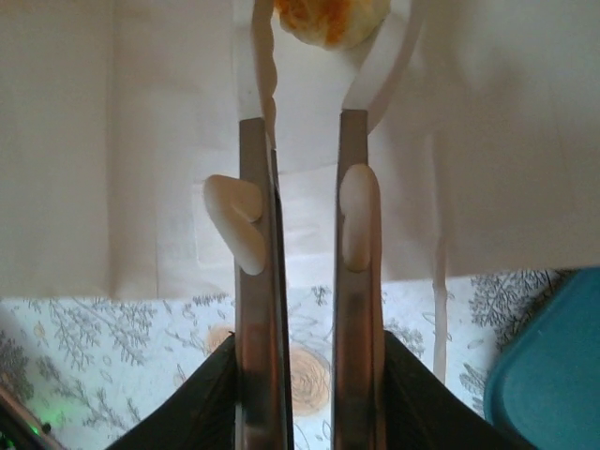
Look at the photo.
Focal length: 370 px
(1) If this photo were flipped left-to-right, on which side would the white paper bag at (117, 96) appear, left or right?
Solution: Right.
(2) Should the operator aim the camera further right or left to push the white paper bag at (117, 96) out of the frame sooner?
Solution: Right.
